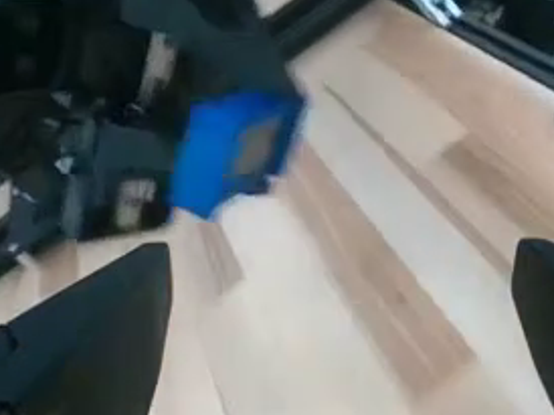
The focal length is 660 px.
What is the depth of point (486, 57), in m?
0.478
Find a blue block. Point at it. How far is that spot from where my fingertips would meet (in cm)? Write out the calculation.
Where the fingertips would meet: at (352, 270), depth ≈ 11.0 cm
Blue block: at (231, 150), depth ≈ 20.3 cm
Ahead = object depth − fingertip depth = 20.3 − 11.0 = 9.3 cm
Right of the fingertips ≈ -2.9 cm
Down from the fingertips ≈ -2.1 cm
Straight-line distance = √(ahead² + right² + down²) = √(9.3² + (-2.9)² + (-2.1)²) = 10.0 cm
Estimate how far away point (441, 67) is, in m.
0.500
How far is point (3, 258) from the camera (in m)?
0.634
